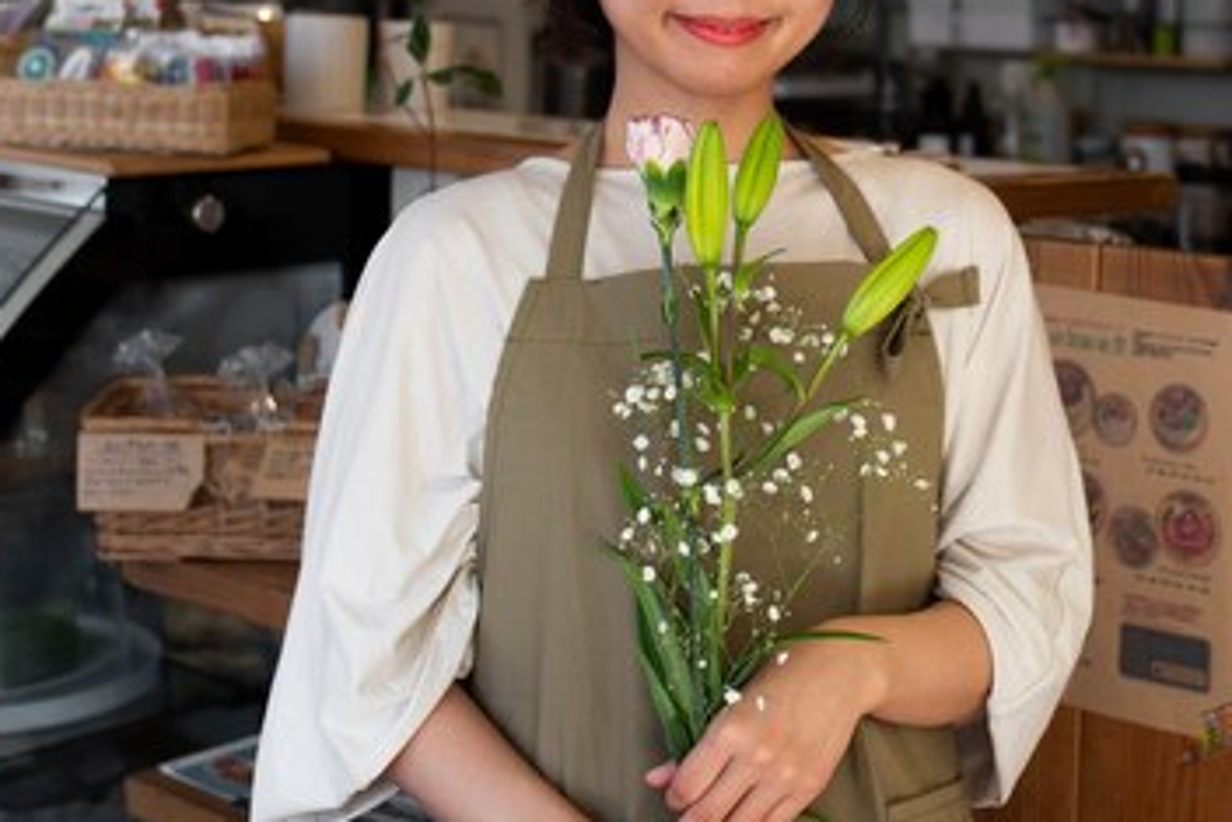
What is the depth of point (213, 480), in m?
2.443
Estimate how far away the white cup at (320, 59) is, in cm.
302.9
